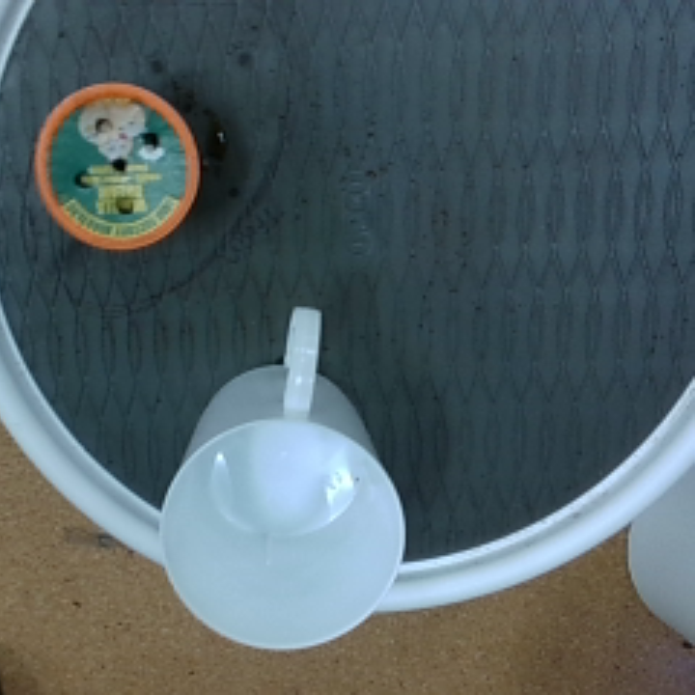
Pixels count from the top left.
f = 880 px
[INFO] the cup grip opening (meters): 0.069
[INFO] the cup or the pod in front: pod
